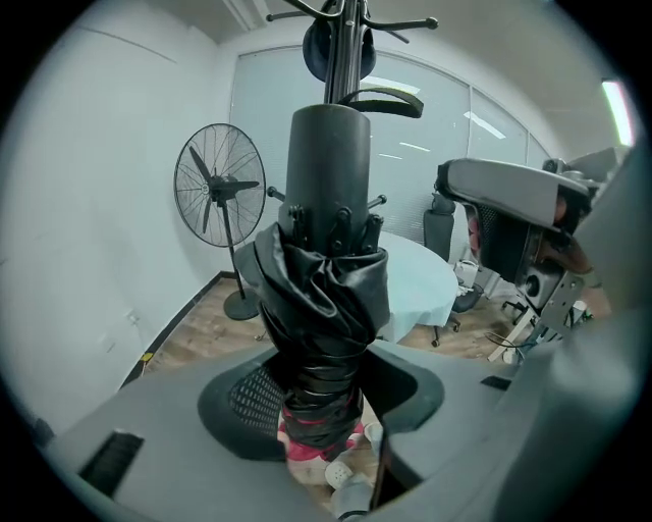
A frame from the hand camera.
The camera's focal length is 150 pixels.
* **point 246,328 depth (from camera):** 46 in
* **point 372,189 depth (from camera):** 48 in
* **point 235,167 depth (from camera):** 30 in
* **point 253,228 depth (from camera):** 35 in
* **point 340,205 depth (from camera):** 3 in
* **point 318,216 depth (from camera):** 3 in
